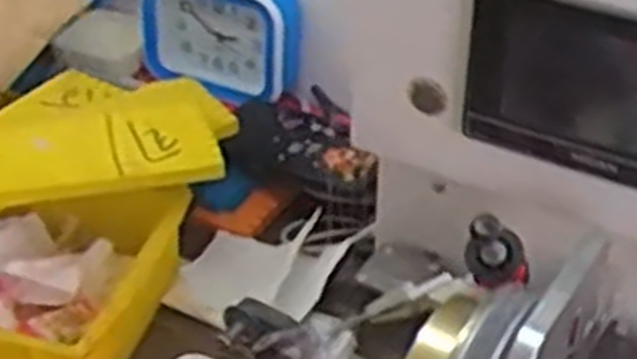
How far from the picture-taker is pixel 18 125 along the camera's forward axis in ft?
2.549

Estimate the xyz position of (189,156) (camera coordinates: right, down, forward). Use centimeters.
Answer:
(-8.8, -1.6, 73.1)

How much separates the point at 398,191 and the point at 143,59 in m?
0.383

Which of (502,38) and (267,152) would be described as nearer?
(502,38)

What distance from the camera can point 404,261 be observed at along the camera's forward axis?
0.646 meters

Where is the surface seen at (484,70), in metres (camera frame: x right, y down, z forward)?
(0.079, -0.052, 0.514)

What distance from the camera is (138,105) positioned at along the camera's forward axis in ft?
2.608

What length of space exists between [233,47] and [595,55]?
1.506 ft

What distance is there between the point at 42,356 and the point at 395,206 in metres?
0.228

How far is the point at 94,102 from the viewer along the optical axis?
0.820m

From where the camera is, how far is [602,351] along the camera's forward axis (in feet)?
1.826

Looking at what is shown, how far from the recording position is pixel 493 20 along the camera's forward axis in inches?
19.75

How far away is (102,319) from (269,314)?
12.6 centimetres

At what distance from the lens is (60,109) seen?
0.806m

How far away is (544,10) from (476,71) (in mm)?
42

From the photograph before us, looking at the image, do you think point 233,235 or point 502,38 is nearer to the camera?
point 502,38

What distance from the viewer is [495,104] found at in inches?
20.42

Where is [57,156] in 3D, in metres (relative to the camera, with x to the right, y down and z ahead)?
(-0.176, -0.016, 0.720)

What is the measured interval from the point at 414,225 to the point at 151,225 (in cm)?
19.4

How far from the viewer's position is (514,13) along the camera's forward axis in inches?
19.66
